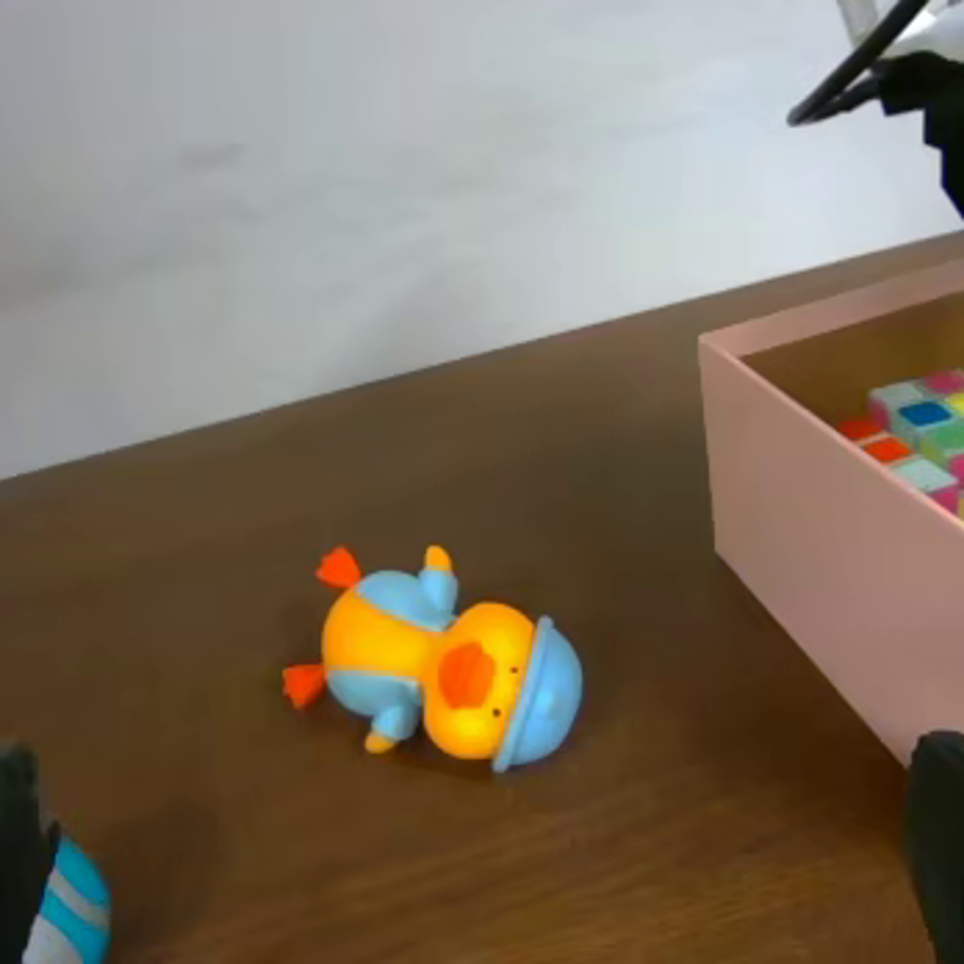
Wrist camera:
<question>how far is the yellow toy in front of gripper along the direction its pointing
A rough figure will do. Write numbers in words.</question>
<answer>sixteen centimetres</answer>
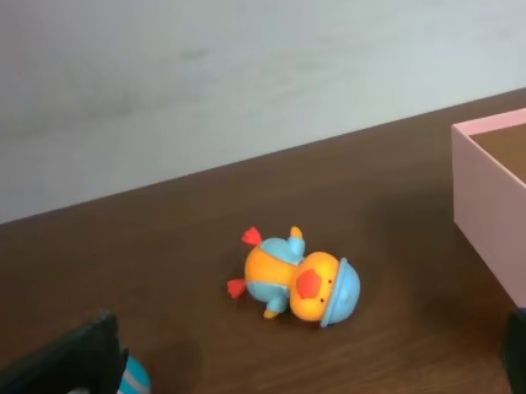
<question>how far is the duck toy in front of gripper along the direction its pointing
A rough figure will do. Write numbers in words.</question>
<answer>sixteen centimetres</answer>
